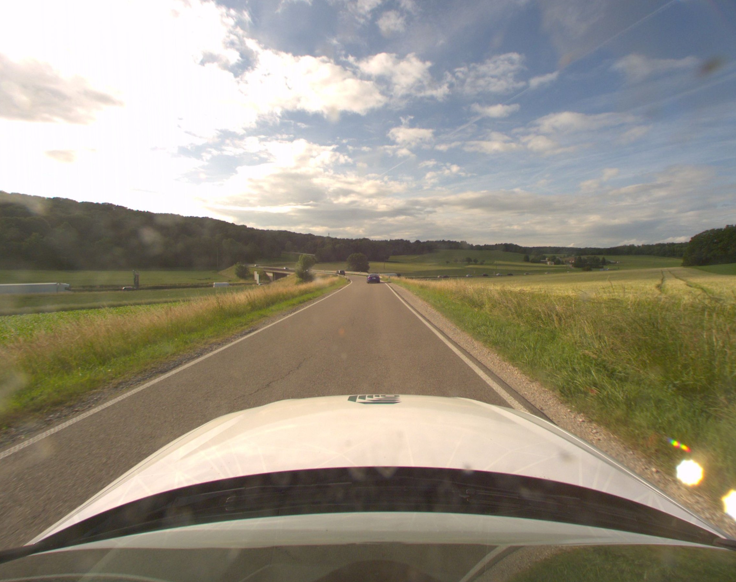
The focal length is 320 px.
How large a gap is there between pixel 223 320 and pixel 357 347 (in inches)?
229

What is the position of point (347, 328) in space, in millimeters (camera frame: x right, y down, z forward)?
(-588, 1065, 9136)

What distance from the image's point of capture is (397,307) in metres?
14.7

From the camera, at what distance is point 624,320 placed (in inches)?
208

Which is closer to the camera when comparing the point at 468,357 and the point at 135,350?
the point at 468,357

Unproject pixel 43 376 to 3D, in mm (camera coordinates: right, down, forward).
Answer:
(-5220, 1353, 5187)

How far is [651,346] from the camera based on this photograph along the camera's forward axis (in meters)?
4.27

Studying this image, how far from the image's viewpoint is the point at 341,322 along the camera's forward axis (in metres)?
10.3

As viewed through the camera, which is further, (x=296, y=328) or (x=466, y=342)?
(x=296, y=328)

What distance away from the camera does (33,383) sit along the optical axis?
4901 mm

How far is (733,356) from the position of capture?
3990 mm

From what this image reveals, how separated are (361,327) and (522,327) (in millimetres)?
4440

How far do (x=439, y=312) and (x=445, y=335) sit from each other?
4.98 metres

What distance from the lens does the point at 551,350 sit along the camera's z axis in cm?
581

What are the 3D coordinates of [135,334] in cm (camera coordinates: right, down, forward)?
(-573, 105, 787)

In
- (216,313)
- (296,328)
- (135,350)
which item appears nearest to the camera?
(135,350)

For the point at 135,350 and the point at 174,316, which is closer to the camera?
the point at 135,350

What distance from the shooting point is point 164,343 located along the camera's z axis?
726cm

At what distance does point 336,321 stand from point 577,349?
6697 mm

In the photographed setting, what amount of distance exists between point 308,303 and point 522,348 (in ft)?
45.2

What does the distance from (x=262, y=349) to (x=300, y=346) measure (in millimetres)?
769

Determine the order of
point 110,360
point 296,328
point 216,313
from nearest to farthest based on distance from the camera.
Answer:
1. point 110,360
2. point 296,328
3. point 216,313

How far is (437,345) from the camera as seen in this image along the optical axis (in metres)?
6.87
